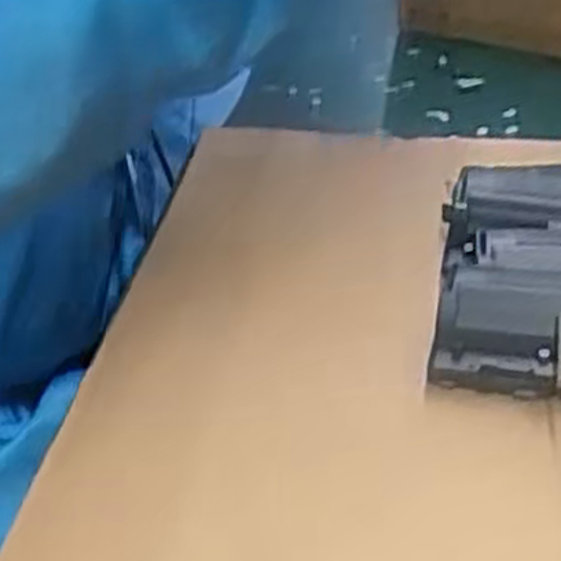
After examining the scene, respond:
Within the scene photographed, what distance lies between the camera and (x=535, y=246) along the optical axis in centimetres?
46.3

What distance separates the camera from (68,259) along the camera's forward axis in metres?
0.60

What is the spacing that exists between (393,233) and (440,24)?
1.142 ft

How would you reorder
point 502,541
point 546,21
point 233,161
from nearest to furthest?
point 502,541 < point 233,161 < point 546,21

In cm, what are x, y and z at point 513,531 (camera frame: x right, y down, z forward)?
(8.2, 8.9, 36.1)

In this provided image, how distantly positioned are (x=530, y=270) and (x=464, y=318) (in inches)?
1.62

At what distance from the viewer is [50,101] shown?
36.4 cm

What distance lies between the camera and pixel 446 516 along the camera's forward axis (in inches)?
14.44

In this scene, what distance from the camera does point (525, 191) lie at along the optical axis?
495mm

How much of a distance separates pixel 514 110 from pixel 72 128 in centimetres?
40.8

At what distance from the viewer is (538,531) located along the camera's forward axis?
360mm

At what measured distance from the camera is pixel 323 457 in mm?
403

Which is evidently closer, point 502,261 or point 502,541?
point 502,541

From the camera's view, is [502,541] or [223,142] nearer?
[502,541]

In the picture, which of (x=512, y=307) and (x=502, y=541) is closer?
(x=502, y=541)

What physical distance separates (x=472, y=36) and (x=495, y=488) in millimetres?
531

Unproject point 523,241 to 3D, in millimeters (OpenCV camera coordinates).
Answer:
(107, -17, 468)

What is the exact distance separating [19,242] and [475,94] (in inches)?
13.72

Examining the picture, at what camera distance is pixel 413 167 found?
620 millimetres

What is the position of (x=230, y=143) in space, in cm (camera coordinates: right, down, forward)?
(-3.2, -8.4, 65.0)

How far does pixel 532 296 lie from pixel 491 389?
42 millimetres

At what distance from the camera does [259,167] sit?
63.3 centimetres

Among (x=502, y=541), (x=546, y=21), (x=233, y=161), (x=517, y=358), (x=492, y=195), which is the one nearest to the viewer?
(x=502, y=541)
